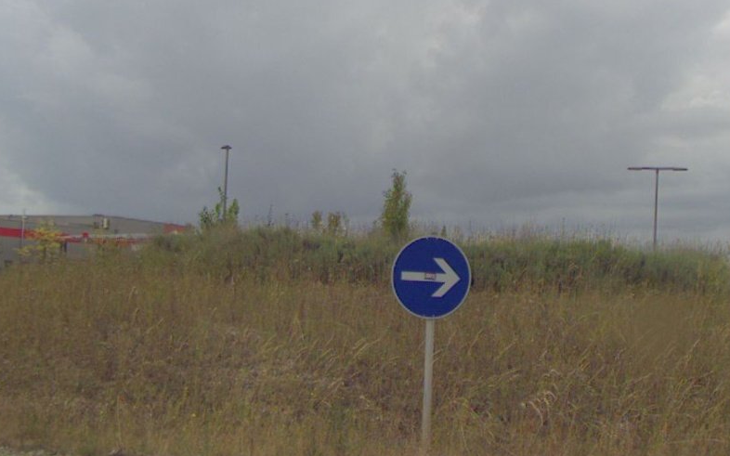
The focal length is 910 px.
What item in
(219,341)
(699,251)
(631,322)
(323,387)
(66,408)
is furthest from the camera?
(699,251)

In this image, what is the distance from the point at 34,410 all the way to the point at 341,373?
9.45 feet

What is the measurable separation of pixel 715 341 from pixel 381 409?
405 centimetres

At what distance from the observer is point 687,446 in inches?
259

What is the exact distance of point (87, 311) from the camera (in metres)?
10.7

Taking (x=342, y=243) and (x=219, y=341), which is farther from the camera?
(x=342, y=243)

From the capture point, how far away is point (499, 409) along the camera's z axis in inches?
312

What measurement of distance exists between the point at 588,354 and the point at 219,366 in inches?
148

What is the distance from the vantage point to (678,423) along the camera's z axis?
25.0ft

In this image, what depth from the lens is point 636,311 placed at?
1140cm

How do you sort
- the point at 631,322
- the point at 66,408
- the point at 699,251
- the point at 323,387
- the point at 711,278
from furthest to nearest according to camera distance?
the point at 699,251 > the point at 711,278 > the point at 631,322 > the point at 323,387 > the point at 66,408

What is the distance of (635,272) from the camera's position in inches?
547

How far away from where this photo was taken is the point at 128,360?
9.41m

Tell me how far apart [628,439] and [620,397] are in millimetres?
1277

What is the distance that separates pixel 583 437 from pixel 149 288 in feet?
17.5

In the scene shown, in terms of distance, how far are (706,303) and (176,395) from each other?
23.6 ft

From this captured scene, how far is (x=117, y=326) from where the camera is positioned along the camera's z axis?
10530mm

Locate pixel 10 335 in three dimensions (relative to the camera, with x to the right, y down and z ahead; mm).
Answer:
(-4099, 1197, 10449)

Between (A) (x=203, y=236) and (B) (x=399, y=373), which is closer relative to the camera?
(B) (x=399, y=373)

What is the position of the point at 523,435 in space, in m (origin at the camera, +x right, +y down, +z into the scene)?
(1.28, 1.61, 7.37)

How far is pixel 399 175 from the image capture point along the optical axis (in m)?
16.3

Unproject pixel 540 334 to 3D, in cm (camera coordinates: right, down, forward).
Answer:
(191, 113, 1000)

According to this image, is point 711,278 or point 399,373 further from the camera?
point 711,278
